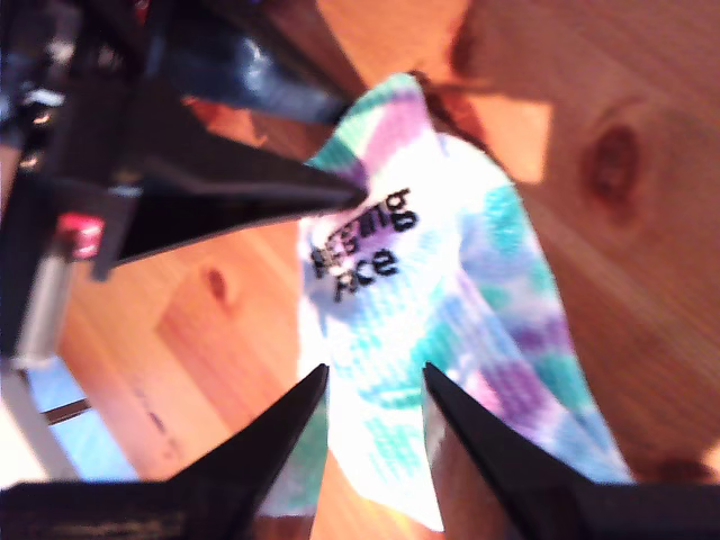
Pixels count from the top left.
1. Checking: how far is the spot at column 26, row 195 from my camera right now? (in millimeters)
118 mm from the camera.
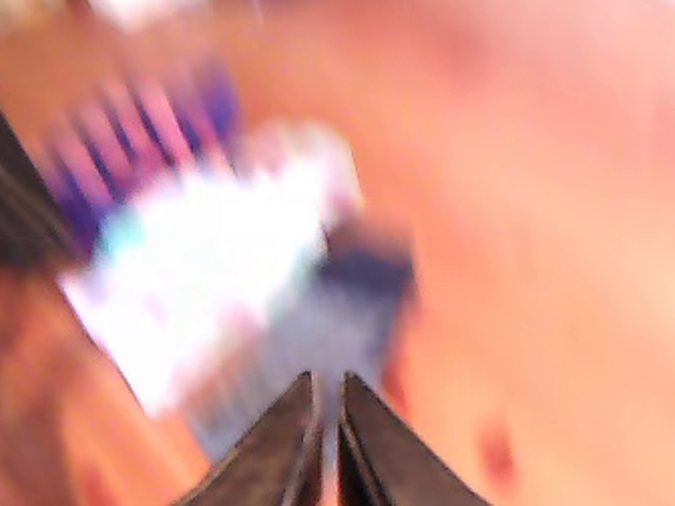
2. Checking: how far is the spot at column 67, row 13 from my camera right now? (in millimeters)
710 mm from the camera.
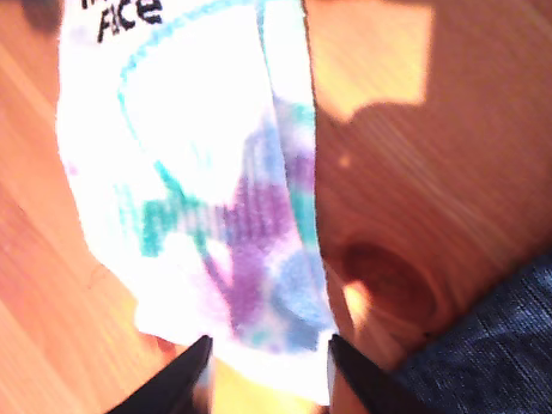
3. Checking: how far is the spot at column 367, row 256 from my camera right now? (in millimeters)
180 mm from the camera.
